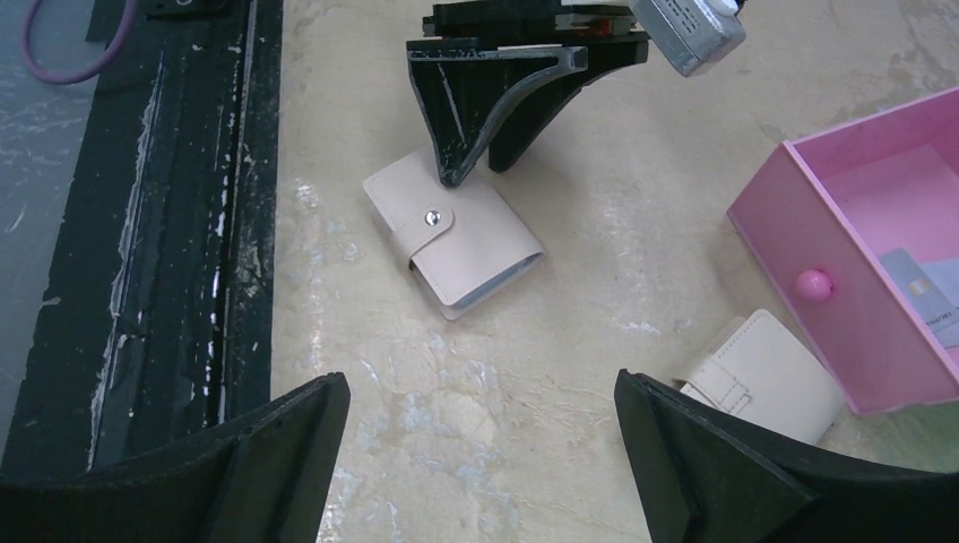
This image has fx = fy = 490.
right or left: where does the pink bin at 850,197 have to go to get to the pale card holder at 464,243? Left.
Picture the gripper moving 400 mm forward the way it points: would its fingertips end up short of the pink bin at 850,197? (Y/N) N.
